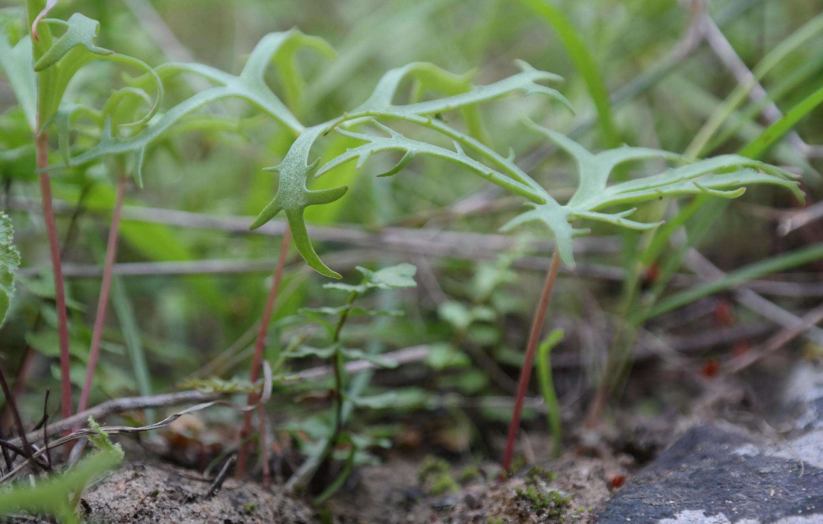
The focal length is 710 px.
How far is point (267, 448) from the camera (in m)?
0.12
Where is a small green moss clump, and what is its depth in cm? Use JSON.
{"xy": [544, 499], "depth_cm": 10.2}
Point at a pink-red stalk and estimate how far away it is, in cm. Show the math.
Position in the image: (259, 360)
Edges: (239, 476), (286, 227)
Size in the image = sqrt((286 - 239)^2 + (476 - 227)^2) = 253 px
Real size ≈ 4.1 cm
Distance from the camera = focal length * real size / size in the image = 710 * 4.1 / 253 = 11.5 cm
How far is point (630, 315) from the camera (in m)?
0.15
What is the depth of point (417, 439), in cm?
15.9
